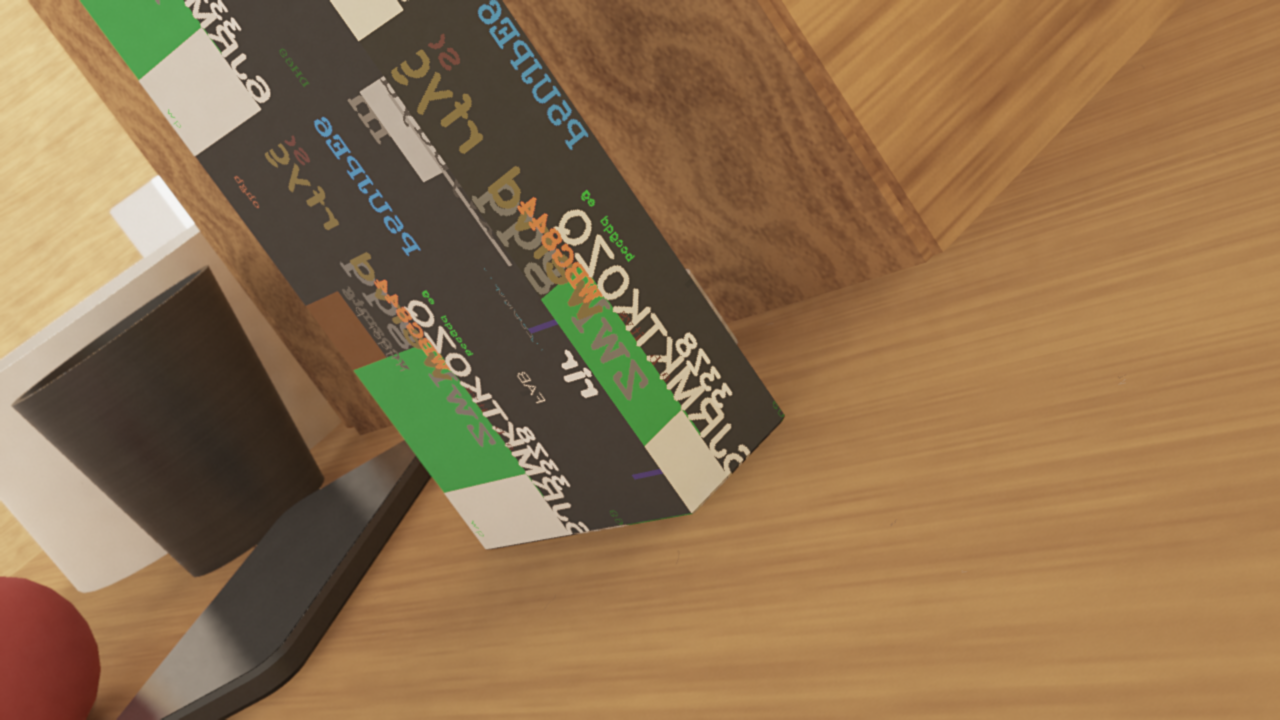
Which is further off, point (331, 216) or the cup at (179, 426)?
Farther: the cup at (179, 426)
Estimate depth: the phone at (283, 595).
Looks like 0.513 metres.
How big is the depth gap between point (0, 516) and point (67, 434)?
About 3.671 metres further away.
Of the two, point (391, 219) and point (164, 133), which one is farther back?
I'd go with point (164, 133).
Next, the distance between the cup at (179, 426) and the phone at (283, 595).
Around 0.131 metres, point to point.
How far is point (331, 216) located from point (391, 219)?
Around 0.022 metres.
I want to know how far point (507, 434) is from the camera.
About 0.419 metres.
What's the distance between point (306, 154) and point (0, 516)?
roughly 4.162 metres
